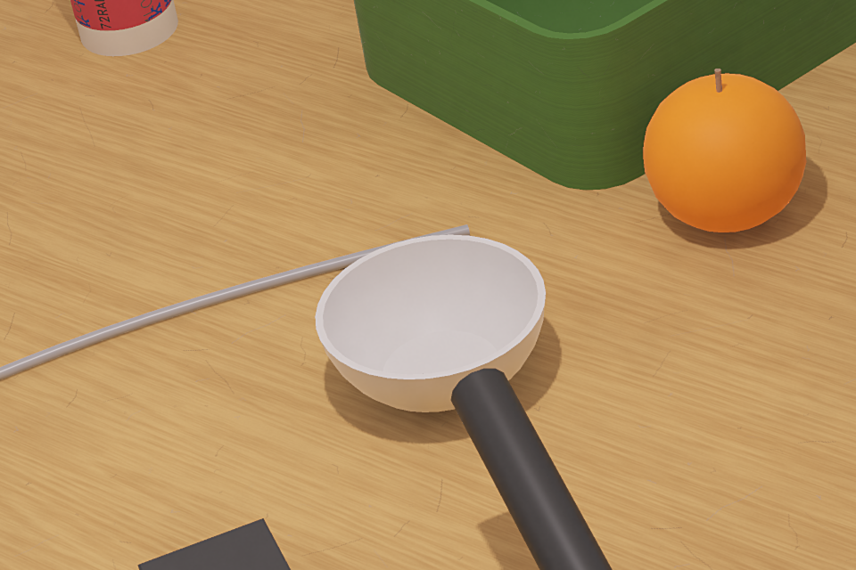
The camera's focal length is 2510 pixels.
Operator: How far does the bowl @ (431, 318) lie from the point of view of this shot? I need it in centimetres. Use a full sentence.
Robot: The bowl @ (431, 318) has a depth from the camera of 103.0 centimetres.
Operator: From where this photo was taken, how far away is point (716, 193)? I need it in centimetres. Tell me briefly.
Robot: Point (716, 193) sits 102.5 centimetres from the camera.
Operator: what depth is point (78, 175) at
I need it in centimetres. Tell me briefly.
Robot: The depth of point (78, 175) is 116.6 centimetres.
Operator: How far apart are point (721, 159) and the bowl @ (431, 318) in real space, point to point? I need it in centimetres. Use a full sentence.
Robot: The actual distance between point (721, 159) and the bowl @ (431, 318) is close to 13.5 centimetres.
Operator: Could you estimate how far point (721, 159) is from the camera? I need it in centimetres. Tell me briefly.
Robot: The distance between the lens and point (721, 159) is 102.0 centimetres.
Operator: Taking 60 centimetres as the threshold, is point (401, 32) beyond it from the camera? Answer yes or no.
Robot: yes
Operator: Need depth of point (289, 272) from the camera. I need it in centimetres. Use a full sentence.
Robot: From the look of it, point (289, 272) is 107.4 centimetres from the camera.
Operator: For this image, determine the depth of point (558, 33). I need it in centimetres. Use a full sentence.
Robot: From the look of it, point (558, 33) is 105.8 centimetres from the camera.
